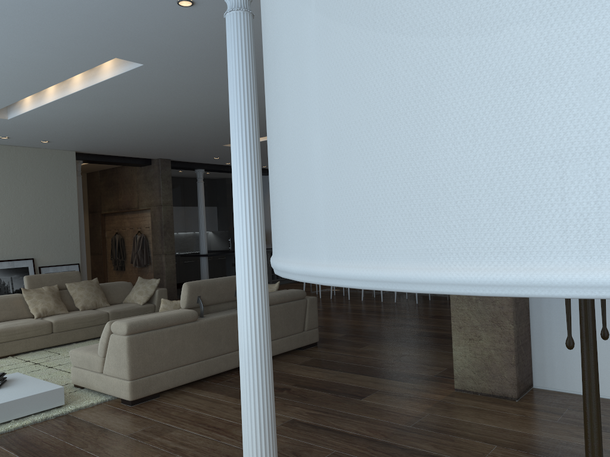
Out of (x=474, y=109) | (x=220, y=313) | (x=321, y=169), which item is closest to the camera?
(x=474, y=109)

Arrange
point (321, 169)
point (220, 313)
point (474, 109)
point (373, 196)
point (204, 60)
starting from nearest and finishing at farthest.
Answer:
point (474, 109), point (373, 196), point (321, 169), point (204, 60), point (220, 313)

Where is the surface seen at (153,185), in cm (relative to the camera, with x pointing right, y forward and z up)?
(-315, 1098, 88)

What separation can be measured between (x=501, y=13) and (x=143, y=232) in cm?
1169

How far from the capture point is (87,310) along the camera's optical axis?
7558mm

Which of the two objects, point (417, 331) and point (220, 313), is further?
point (417, 331)

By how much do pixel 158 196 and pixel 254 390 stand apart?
8.63 metres

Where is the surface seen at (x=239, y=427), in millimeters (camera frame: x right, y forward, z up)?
(-473, 3797, -1432)

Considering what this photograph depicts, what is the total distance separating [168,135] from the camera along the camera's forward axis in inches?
330

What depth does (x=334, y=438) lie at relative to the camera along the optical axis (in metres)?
3.52

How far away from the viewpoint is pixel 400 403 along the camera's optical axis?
414 centimetres

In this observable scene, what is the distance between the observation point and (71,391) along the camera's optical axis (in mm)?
4835

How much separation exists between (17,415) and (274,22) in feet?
15.0

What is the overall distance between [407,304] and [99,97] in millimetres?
5962

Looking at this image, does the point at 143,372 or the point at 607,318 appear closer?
the point at 607,318

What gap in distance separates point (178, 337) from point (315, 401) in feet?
4.53

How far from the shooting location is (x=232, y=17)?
9.38 ft

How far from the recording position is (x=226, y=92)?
19.7 feet

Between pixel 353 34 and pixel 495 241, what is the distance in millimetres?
176

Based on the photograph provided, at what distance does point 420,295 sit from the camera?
33.8ft

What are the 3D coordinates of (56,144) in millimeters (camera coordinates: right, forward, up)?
(-4082, 8692, 1387)

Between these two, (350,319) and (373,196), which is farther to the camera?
(350,319)

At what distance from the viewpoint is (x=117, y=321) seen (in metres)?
4.52
